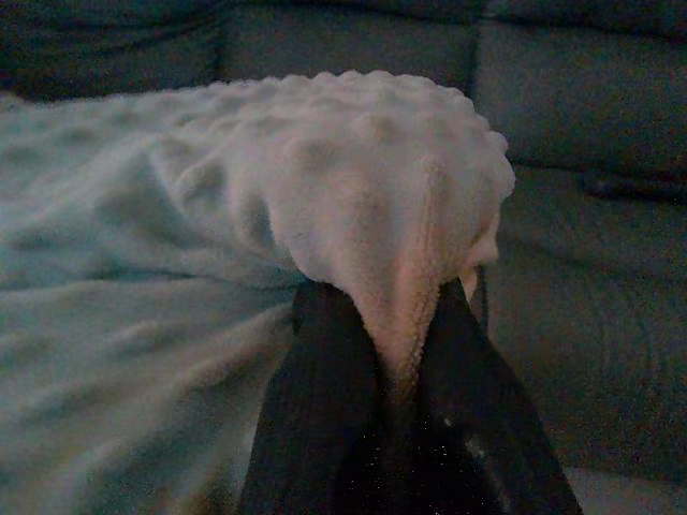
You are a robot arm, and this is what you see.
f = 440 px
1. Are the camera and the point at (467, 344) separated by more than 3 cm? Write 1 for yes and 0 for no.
1
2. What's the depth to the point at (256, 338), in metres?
0.095 m
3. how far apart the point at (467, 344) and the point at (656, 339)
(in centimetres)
54.8 cm
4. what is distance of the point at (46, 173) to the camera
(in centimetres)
13.3 cm
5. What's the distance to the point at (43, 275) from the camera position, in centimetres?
10.6 cm
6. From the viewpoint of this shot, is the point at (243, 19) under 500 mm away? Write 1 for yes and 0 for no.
0
